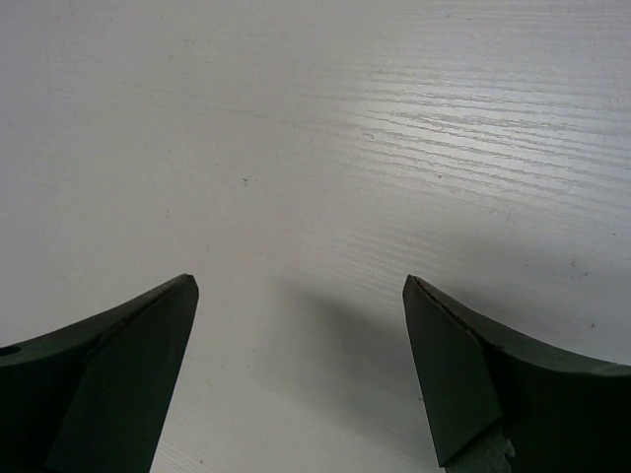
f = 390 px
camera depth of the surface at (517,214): 181 millimetres
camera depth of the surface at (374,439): 222 millimetres
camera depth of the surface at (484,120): 183 millimetres
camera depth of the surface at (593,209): 168 millimetres
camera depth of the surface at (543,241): 177 millimetres
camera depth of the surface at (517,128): 177 millimetres
